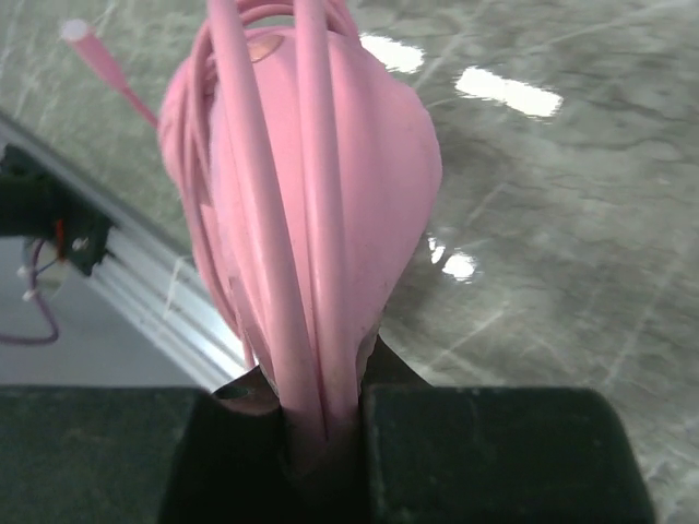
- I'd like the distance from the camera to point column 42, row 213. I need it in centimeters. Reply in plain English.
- Looking through the camera, point column 42, row 213 is about 42.5 cm away.
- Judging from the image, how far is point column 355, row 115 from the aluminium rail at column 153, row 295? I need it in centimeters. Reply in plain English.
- The distance of point column 355, row 115 from the aluminium rail at column 153, row 295 is about 36.1 cm.
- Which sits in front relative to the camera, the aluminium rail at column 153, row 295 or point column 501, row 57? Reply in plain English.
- The nearer to the camera, of the aluminium rail at column 153, row 295 and point column 501, row 57, is point column 501, row 57.
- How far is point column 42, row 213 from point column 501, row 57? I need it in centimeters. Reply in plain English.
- The Euclidean distance from point column 42, row 213 to point column 501, row 57 measures 44.5 cm.
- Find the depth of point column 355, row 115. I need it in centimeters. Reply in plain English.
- The range from the camera to point column 355, row 115 is 8.3 cm.
